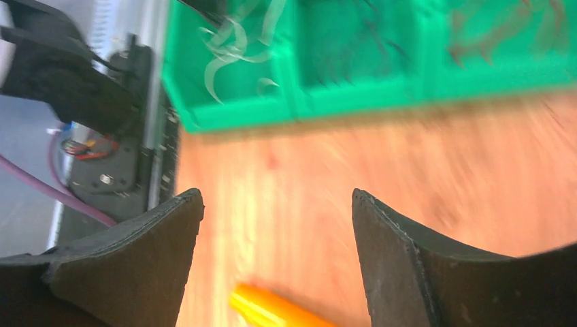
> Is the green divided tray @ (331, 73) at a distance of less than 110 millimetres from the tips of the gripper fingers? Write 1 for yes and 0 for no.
0
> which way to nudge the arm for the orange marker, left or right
Left.
